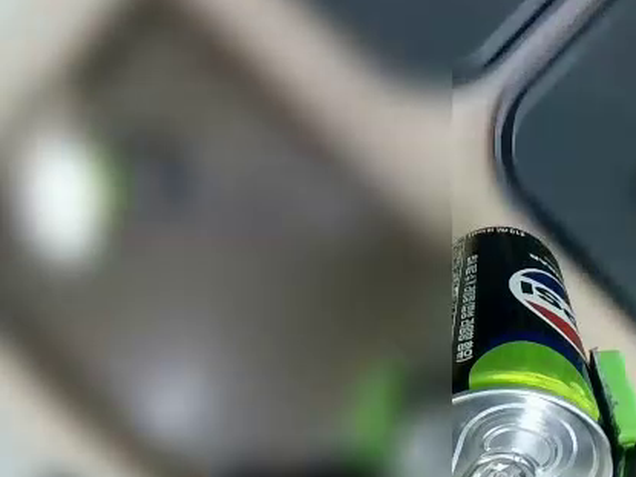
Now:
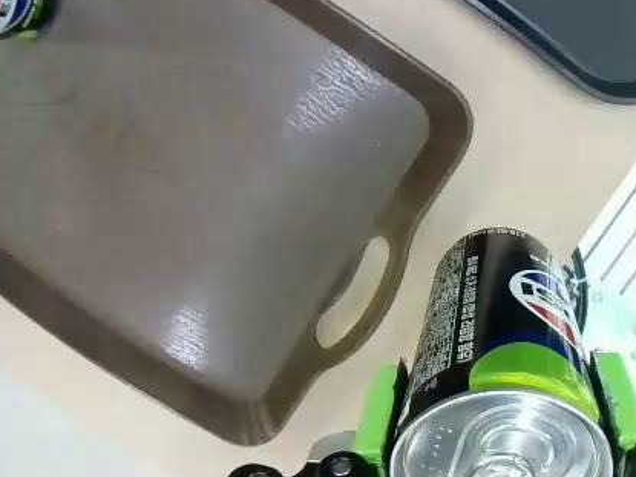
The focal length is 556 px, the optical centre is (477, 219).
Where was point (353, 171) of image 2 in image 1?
hidden
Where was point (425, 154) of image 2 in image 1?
hidden
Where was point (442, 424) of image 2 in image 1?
moved
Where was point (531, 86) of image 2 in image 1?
[618, 344]
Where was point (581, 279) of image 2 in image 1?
hidden
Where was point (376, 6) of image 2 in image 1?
hidden
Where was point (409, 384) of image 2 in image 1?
on the gripper
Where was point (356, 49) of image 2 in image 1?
hidden
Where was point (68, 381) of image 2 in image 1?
out of view
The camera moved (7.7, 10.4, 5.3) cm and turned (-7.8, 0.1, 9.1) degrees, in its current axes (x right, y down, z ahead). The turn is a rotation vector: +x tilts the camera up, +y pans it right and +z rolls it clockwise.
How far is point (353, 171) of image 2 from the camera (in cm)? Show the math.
In image 1: hidden, so can't triangulate
Estimated depth ≈ 33.6 cm
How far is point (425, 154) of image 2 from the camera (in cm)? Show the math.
In image 1: hidden, so can't triangulate
Estimated depth ≈ 34.0 cm
